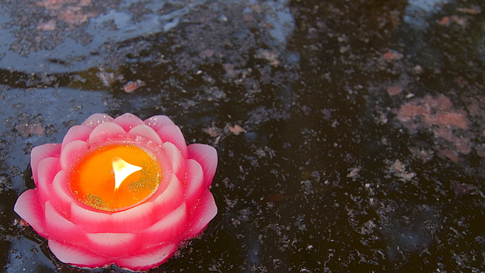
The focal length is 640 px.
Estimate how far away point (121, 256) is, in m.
0.306
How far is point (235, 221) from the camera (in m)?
0.337
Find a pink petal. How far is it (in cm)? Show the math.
Location: (113, 219)
Edge pixels: (70, 219), (155, 219)
Span in the image = 155 - 70 = 85 px
Actual span ≈ 3.9 cm
Depth = focal length × actual span / span in the image = 640 × 3.9 / 85 = 29.4 cm
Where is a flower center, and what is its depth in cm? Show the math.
Location: (115, 177)
Edge pixels: (69, 185), (160, 169)
Span in the image = √((160 - 69)² + (185 - 169)²) = 92 px
Actual span ≈ 4.6 cm
Depth = focal length × actual span / span in the image = 640 × 4.6 / 92 = 32.0 cm
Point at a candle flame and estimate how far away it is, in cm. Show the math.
Location: (122, 170)
Edge pixels: (114, 190), (127, 162)
Span in the image = √((127 - 114)² + (190 - 162)²) = 31 px
Actual span ≈ 1.5 cm
Depth = focal length × actual span / span in the image = 640 × 1.5 / 31 = 31.0 cm
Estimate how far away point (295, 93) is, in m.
0.403
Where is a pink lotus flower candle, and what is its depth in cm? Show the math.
Location: (120, 192)
Edge pixels: (14, 208), (212, 177)
Span in the image = √((212 - 14)² + (208 - 177)²) = 200 px
Actual span ≈ 9.8 cm
Depth = focal length × actual span / span in the image = 640 × 9.8 / 200 = 31.4 cm
